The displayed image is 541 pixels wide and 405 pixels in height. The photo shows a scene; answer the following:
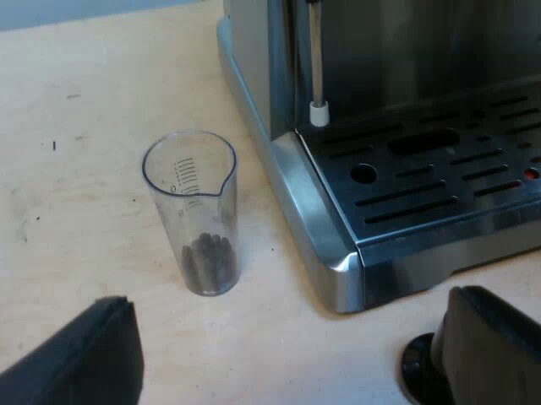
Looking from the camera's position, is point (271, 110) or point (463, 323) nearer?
point (463, 323)

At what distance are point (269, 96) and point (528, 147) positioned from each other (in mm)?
191

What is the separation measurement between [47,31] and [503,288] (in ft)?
1.718

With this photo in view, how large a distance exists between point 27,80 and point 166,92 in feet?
0.458

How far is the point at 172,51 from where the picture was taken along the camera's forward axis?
0.544 meters

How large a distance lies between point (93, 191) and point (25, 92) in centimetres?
15.8

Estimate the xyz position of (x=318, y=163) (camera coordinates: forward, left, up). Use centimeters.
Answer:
(36.1, -2.9, 3.7)

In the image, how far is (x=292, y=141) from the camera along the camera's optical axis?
14.86 inches

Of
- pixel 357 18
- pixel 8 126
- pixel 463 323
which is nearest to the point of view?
pixel 463 323

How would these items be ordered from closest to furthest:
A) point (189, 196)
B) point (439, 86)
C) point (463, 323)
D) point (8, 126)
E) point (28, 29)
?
point (463, 323), point (189, 196), point (439, 86), point (8, 126), point (28, 29)

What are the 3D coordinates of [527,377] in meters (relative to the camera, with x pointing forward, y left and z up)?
(0.085, -0.041, -0.027)

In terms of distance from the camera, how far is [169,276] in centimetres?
36.8

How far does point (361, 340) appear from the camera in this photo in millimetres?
337

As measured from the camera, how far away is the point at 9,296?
1.174ft

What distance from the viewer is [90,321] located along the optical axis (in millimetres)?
101

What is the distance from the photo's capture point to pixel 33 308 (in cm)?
35.2

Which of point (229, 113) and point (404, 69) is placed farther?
point (229, 113)

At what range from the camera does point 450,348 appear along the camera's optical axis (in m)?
0.117

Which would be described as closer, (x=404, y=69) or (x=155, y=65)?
(x=404, y=69)

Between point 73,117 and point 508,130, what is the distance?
0.372 meters

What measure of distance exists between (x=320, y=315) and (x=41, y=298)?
7.58 inches

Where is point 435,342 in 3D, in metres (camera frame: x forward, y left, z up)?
(0.286, -0.088, -0.070)

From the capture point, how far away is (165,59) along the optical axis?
0.535 m
